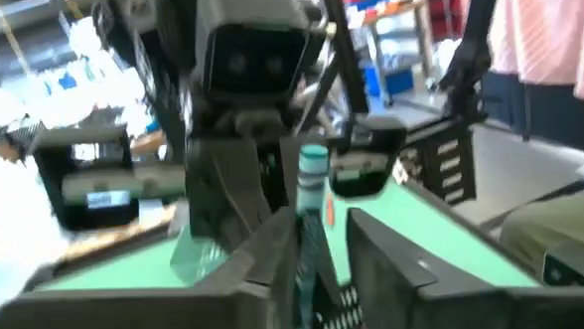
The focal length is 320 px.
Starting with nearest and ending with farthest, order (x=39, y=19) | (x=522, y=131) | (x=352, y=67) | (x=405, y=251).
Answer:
1. (x=405, y=251)
2. (x=352, y=67)
3. (x=522, y=131)
4. (x=39, y=19)

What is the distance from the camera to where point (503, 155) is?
202.2 cm

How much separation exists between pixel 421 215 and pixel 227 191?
430 mm

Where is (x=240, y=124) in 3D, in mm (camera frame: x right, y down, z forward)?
(-28, -22, 178)

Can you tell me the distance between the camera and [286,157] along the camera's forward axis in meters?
0.174

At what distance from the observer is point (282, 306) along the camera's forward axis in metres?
0.072

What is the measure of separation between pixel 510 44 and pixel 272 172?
2.240 meters

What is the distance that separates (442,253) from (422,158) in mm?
328

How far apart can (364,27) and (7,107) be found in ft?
11.606

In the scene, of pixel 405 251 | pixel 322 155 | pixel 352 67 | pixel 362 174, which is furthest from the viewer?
pixel 352 67

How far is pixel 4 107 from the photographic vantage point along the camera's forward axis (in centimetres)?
296.8

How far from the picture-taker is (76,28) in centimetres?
302.4

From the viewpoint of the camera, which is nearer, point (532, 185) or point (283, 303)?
point (283, 303)

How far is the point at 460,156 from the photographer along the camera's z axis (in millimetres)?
714

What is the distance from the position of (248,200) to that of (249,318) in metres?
0.109

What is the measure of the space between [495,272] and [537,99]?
205.5 centimetres

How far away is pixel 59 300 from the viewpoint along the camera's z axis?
0.035 meters

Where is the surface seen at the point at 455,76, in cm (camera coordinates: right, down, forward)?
(34.5, -18.7, 67.7)

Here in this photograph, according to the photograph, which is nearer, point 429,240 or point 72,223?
point 72,223

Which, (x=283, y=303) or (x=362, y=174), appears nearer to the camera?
(x=283, y=303)

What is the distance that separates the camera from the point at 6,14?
2868 millimetres

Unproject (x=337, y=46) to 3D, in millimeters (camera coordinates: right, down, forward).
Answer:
(82, -215, 586)

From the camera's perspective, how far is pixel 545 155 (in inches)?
73.95
